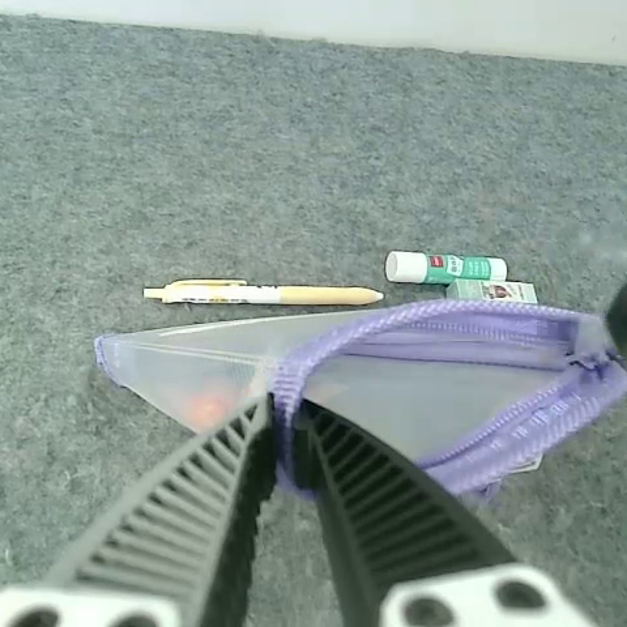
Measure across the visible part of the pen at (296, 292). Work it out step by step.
Real size: about 14.5 cm
Edges: (144, 290), (382, 294)
Apparent size = sqrt((382 - 144)^2 + (294 - 290)^2) = 238 px
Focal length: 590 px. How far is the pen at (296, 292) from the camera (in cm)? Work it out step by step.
Depth = focal length * real size / apparent size = 590 * 14.5 / 238 = 35.9 cm
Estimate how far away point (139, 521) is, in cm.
9.2
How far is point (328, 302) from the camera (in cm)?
36.4
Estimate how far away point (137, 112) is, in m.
0.398
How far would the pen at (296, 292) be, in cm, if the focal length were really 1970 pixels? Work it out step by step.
Depth = focal length * real size / apparent size = 1970 * 14.5 / 238 = 120.0 cm
